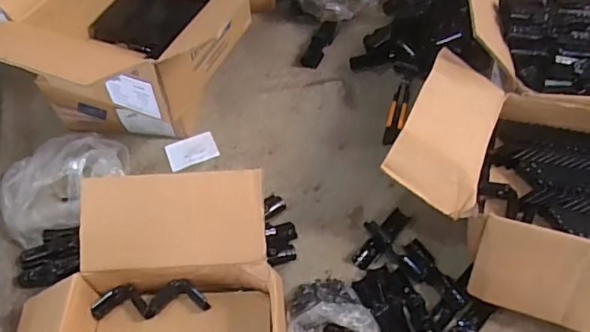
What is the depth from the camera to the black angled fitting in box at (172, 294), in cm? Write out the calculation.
Edges: (143, 315), (211, 306)
Real size across the line of sight ≈ 10.1 cm
Size in the image = sqrt((211 - 143)^2 + (315 - 306)^2) = 69 px
Focal length ≈ 500 px
Distance = focal length * real size / size in the image = 500 * 10.1 / 69 = 73.2 cm
